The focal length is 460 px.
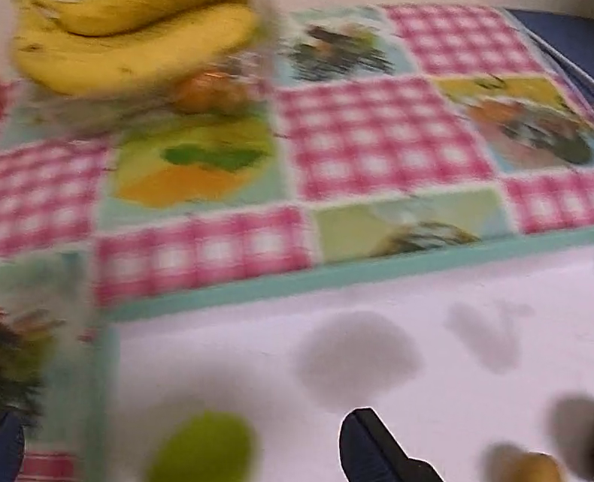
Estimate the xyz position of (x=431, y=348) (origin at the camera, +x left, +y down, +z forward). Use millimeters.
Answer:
(-65, 48, 208)

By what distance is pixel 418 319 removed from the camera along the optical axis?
0.711ft

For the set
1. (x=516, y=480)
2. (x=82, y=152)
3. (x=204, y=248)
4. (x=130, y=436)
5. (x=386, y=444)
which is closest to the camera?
(x=386, y=444)

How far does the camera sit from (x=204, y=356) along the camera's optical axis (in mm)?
211

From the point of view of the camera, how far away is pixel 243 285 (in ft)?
0.667

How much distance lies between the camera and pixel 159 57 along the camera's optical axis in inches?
10.63

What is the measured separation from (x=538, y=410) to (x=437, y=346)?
0.200ft

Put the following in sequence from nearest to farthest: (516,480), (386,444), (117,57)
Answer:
(386,444), (516,480), (117,57)

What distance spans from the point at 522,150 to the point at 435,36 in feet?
0.513

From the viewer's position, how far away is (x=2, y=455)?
0.078 meters

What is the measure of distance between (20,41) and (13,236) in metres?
0.140

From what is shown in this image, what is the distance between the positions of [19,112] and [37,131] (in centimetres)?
5.0

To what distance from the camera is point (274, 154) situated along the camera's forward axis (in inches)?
11.17

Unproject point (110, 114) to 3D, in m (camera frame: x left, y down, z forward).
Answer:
(0.124, -0.090, 0.291)

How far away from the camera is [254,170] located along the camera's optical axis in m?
0.276

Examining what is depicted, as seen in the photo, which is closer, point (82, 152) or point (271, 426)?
point (271, 426)

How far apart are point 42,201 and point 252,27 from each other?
18.8 centimetres

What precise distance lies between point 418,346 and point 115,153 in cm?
23.3

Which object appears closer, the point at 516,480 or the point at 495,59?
the point at 516,480

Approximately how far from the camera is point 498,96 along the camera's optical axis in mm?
322

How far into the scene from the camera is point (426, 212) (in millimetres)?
250

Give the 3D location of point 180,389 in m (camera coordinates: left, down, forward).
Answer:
(0.053, 0.069, 0.201)

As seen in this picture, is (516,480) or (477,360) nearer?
(516,480)
